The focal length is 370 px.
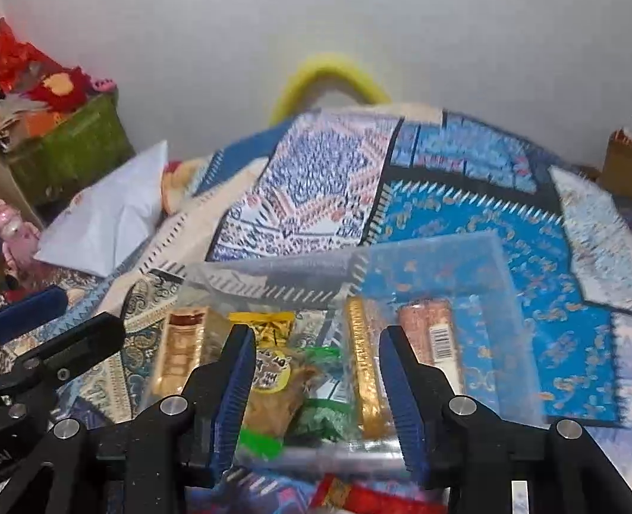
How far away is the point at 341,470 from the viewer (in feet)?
0.727

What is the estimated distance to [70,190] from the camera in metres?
1.043

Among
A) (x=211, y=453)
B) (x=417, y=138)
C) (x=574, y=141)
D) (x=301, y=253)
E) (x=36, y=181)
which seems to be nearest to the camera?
(x=211, y=453)

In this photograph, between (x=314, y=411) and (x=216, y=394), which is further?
(x=314, y=411)

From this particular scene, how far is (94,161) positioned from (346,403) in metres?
1.547

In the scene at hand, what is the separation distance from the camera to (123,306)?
0.381 m

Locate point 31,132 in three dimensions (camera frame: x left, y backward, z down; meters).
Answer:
(1.076, -1.025, -0.463)

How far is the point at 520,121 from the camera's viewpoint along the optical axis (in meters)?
1.113

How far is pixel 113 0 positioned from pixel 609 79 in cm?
192.4

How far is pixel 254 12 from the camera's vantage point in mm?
1061

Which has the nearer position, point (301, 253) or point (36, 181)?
point (301, 253)

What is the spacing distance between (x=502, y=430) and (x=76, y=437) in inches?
3.67

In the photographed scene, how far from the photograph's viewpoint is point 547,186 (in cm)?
40.3

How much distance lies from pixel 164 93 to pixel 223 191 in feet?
3.866

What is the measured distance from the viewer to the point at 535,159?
0.457 metres

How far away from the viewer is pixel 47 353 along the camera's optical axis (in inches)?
4.22

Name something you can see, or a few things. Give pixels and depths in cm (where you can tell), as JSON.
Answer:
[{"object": "brown cracker sleeve", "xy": [434, 335], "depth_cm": 26.3}, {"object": "clear plastic bin", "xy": [497, 282]}, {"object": "tan cake pack", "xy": [180, 350], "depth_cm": 24.6}, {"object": "gold-edged cracker sleeve", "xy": [368, 370]}]

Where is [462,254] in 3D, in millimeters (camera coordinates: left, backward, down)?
(-113, -268, -1)
